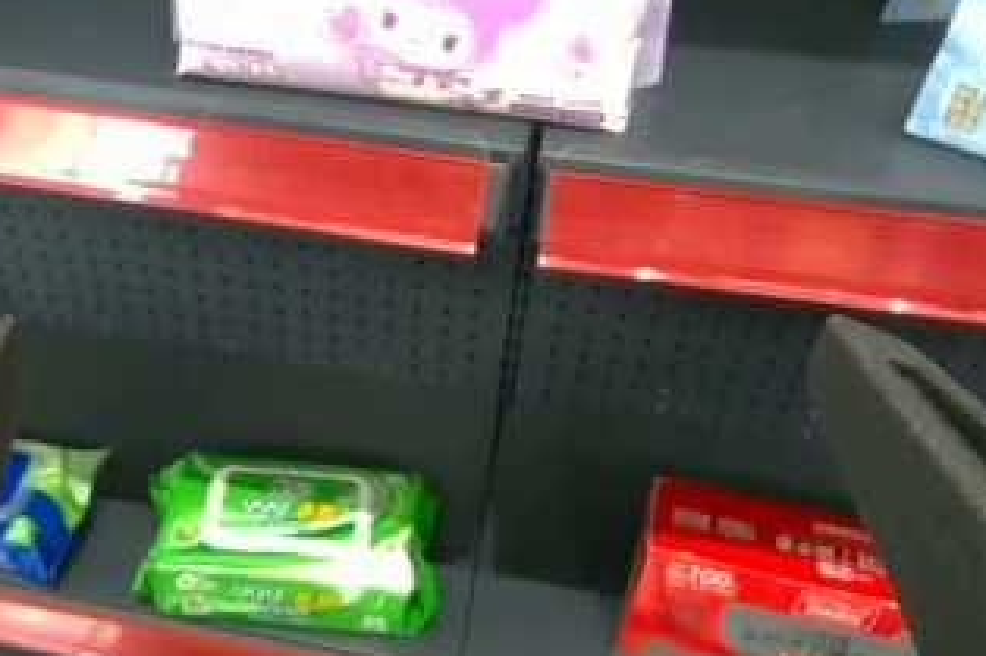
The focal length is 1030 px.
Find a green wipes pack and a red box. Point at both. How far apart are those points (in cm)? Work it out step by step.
Green wipes pack: at (290, 547), depth ~ 67.0 cm
Red box: at (758, 594), depth ~ 63.1 cm
Offset across the image ~ 29.0 cm
Depth offset = 67.0 - 63.1 = 3.9 cm
Distance = sqrt(offset across the image**2 + depth offset**2) = sqrt(29.0**2 + 3.9**2) = 29.3 cm
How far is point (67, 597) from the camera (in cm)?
68.7
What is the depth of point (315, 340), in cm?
80.5
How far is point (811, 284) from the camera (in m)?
0.408
